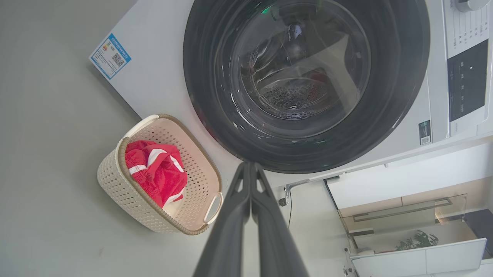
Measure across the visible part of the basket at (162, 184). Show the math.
Real size ≈ 23.3 cm
Edge pixels: (133, 216), (200, 145)
Size in pixels = √((200 − 133)² + (216 − 145)²) = 98 px
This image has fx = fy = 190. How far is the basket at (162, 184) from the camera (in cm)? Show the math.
Depth = focal length × real size / size in pixels = 190 × 23.3 / 98 = 45.2 cm
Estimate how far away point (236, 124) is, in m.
0.45
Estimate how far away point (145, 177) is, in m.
0.33
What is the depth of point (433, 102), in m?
0.34
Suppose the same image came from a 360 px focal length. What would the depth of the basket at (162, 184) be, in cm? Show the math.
Depth = focal length × real size / size in pixels = 360 × 23.3 / 98 = 85.6 cm
